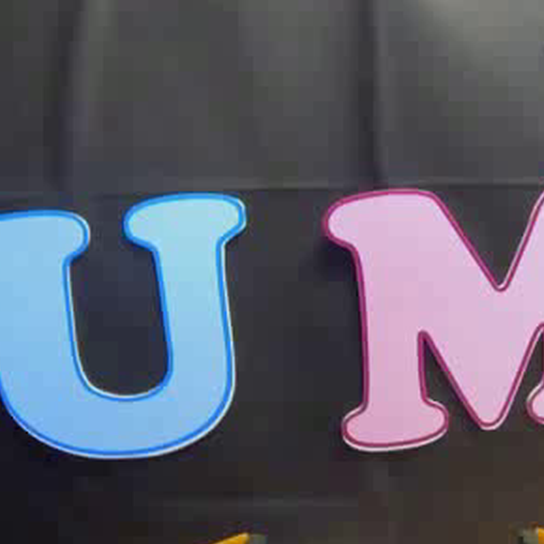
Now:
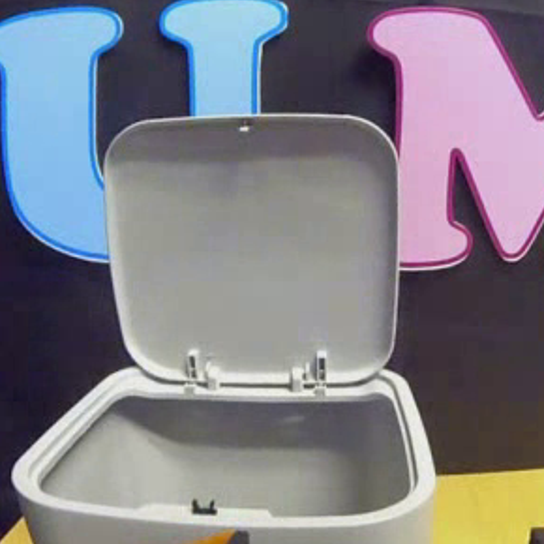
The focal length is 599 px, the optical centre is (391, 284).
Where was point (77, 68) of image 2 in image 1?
[52, 275]
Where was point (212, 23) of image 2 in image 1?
[174, 226]
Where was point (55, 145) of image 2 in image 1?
[39, 351]
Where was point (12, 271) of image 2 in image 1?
[11, 461]
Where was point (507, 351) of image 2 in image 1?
[502, 509]
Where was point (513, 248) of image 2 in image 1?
[490, 417]
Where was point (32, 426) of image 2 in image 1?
out of view
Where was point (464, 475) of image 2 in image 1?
out of view
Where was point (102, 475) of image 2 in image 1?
out of view
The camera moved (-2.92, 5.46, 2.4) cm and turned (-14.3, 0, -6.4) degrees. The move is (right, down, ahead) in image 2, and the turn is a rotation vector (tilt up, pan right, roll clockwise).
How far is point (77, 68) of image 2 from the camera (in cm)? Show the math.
Same point in image 1: (52, 275)
Lens distortion: too large to triangulate
Estimated depth ≈ 52.6 cm
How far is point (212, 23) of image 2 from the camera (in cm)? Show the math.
Same point in image 1: (174, 226)
Lens distortion: too large to triangulate
Estimated depth ≈ 54.0 cm
